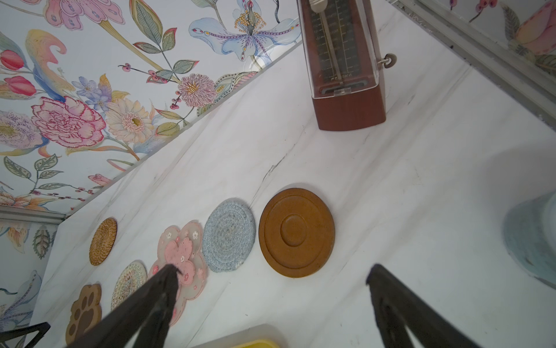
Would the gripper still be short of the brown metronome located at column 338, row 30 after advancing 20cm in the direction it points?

No

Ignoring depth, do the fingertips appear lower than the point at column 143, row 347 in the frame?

No.

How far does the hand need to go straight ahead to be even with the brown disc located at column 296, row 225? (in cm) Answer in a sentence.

The along-axis distance from the fingertips to the brown disc located at column 296, row 225 works out to 14.2cm.

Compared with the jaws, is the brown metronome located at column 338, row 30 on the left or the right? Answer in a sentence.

The lateral correction needed for the brown metronome located at column 338, row 30 is to the right.

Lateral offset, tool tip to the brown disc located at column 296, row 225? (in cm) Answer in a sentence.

The side-to-side move that centers the gripper on the brown disc located at column 296, row 225 is 3.8cm to the right.

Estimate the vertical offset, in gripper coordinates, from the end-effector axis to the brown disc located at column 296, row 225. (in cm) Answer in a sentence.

The gripper's vertical error to the brown disc located at column 296, row 225, expressed in its own frame, is 10.2cm down.

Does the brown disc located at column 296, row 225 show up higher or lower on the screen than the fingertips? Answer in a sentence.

The brown disc located at column 296, row 225 is higher in the picture.

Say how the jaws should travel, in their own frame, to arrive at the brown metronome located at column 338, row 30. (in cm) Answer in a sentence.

Measured from the fingertips in the end effector's frame, the brown metronome located at column 338, row 30 lies 7.0cm to the right, 11.2cm up and 16.3cm forward.

